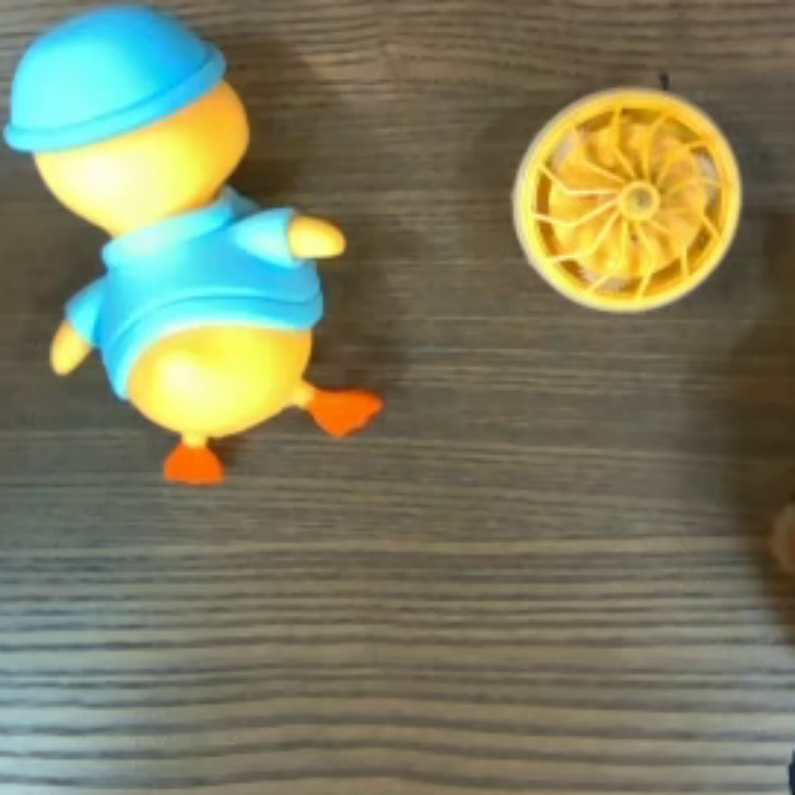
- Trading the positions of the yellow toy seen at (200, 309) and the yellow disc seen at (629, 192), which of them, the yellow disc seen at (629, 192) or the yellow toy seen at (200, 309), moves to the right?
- the yellow toy
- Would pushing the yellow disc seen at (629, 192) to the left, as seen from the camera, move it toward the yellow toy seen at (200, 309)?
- yes
